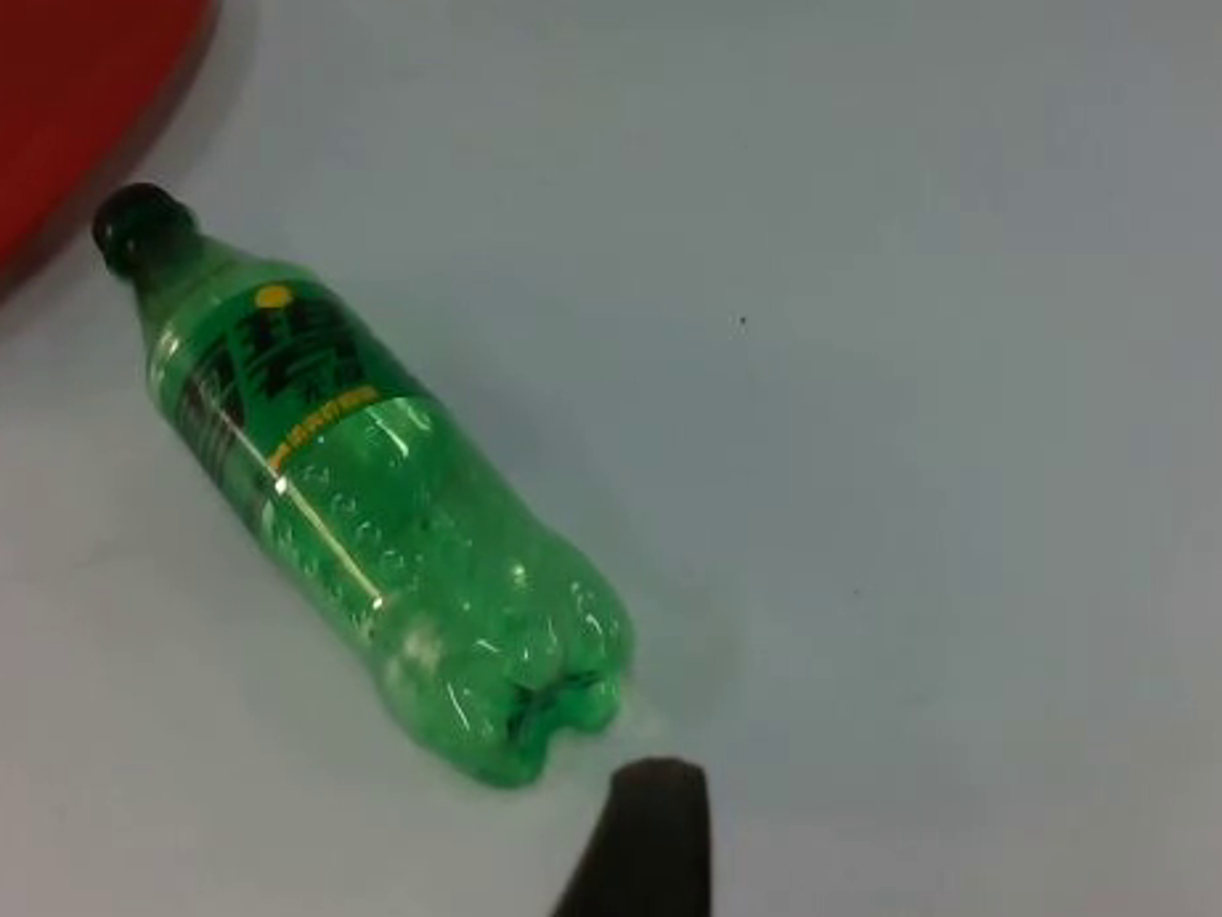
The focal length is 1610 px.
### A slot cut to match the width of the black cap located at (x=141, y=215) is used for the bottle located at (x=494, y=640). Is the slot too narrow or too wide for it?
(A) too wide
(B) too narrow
(B) too narrow

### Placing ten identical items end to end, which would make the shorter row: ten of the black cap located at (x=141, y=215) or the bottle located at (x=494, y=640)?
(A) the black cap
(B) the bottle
(A) the black cap

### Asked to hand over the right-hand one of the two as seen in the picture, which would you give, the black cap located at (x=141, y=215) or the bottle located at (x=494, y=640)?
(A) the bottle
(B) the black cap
(A) the bottle

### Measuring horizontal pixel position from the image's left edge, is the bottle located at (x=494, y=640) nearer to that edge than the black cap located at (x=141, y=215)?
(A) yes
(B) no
(B) no

